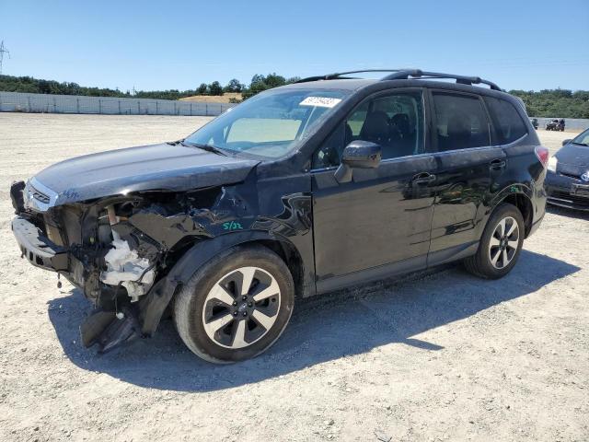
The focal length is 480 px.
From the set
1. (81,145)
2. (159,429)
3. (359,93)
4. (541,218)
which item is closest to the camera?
(159,429)

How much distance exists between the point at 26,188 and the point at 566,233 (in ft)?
23.1

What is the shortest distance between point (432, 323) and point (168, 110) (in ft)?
157

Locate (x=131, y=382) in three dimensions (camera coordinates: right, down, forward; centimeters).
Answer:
(-103, 102, 304)

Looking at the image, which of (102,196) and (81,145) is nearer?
(102,196)

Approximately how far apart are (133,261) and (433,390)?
80.5 inches

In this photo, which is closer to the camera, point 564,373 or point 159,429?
point 159,429

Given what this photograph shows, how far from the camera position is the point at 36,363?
126 inches

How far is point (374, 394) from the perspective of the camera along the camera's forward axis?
119 inches

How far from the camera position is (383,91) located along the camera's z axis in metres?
3.93

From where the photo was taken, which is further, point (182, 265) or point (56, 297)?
point (56, 297)

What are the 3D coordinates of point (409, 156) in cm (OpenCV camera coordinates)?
(95, -54, 400)

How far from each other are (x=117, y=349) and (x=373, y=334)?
1873 millimetres

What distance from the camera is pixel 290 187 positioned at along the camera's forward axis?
330 centimetres

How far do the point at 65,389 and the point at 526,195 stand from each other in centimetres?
448

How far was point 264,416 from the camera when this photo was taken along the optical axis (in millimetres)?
2771

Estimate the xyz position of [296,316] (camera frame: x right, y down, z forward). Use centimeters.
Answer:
(2, 79, 401)

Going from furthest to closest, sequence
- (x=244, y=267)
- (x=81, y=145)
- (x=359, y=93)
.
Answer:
(x=81, y=145) → (x=359, y=93) → (x=244, y=267)

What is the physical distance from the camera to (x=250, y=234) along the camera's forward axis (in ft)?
10.3

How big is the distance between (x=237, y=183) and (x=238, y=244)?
395 mm

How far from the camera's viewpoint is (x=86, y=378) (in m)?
3.07

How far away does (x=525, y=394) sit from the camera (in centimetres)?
309

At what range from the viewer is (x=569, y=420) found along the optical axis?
2.85m
